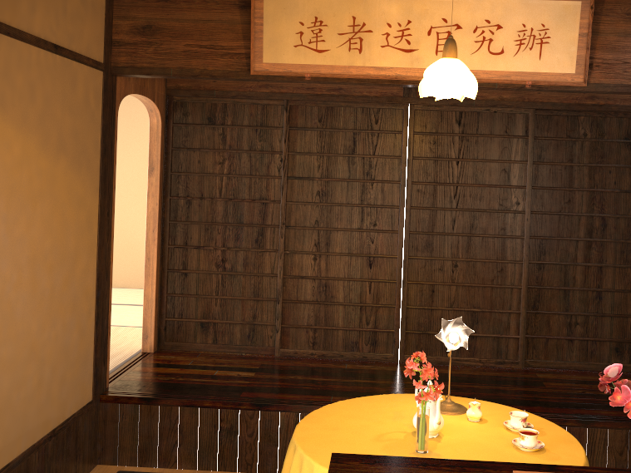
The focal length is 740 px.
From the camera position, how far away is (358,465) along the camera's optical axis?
235 centimetres

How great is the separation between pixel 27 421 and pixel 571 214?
397 cm

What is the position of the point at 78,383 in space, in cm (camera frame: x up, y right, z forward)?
(-85, -137, 444)

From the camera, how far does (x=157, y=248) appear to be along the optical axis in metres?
5.79

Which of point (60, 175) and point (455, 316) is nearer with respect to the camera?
point (60, 175)

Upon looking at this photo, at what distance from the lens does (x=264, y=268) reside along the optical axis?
5.85 m

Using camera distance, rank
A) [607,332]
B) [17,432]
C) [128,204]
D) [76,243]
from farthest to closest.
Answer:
[128,204], [607,332], [76,243], [17,432]

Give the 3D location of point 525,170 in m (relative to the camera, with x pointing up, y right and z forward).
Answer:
(0.50, 1.61, 5.56)

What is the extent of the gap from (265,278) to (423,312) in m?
1.26

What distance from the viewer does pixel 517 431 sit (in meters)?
3.47

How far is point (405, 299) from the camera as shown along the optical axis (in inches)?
225

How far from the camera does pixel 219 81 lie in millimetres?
5702

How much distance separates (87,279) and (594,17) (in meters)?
3.42

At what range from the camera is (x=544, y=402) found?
189 inches

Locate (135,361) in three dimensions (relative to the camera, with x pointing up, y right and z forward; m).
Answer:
(-0.92, -1.34, 5.64)

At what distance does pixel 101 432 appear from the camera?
478cm

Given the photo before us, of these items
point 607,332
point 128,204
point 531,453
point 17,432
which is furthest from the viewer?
point 128,204

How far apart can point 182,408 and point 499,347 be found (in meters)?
2.45

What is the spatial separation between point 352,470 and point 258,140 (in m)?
3.81

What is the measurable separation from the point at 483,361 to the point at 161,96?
320 centimetres

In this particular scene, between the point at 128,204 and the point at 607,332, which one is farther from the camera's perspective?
the point at 128,204

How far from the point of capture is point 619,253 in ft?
18.3

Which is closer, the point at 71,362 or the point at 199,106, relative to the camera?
the point at 71,362
